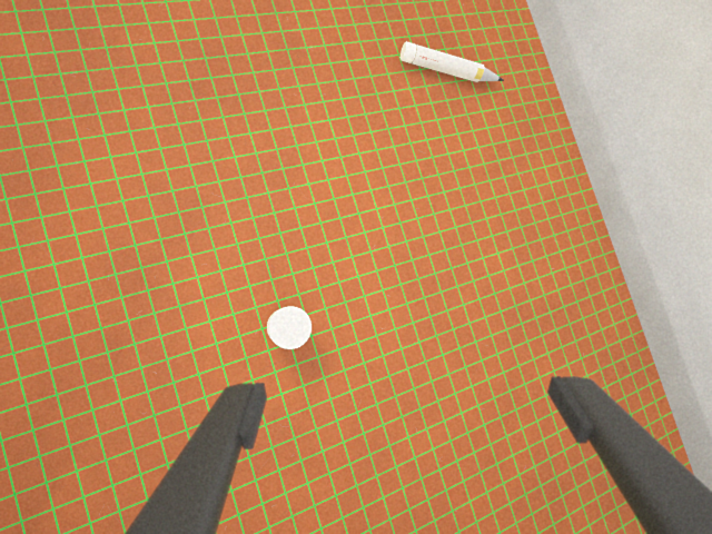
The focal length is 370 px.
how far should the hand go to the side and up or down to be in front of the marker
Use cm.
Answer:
right: 8.7 cm / up: 7.5 cm
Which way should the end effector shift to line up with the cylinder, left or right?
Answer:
left
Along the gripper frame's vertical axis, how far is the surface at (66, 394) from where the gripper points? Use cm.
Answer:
down: 15.8 cm
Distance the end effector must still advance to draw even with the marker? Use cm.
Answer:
approximately 40.1 cm
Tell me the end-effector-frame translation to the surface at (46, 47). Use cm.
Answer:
left: 28.0 cm / up: 8.6 cm / forward: 30.9 cm
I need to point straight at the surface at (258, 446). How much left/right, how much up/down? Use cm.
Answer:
left: 9.6 cm / down: 22.1 cm
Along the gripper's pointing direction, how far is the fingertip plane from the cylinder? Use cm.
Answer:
approximately 17.1 cm
